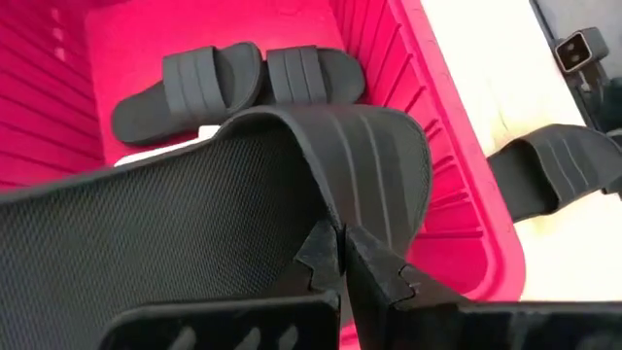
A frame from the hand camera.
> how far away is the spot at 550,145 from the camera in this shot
Approximately 39.1 cm
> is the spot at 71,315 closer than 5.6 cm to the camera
No
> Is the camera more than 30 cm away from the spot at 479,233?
No
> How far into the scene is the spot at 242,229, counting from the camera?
Approximately 13.9 cm
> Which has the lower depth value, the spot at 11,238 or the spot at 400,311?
The spot at 400,311
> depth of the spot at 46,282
Approximately 11.5 cm
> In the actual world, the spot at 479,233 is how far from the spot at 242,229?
Approximately 19.2 cm
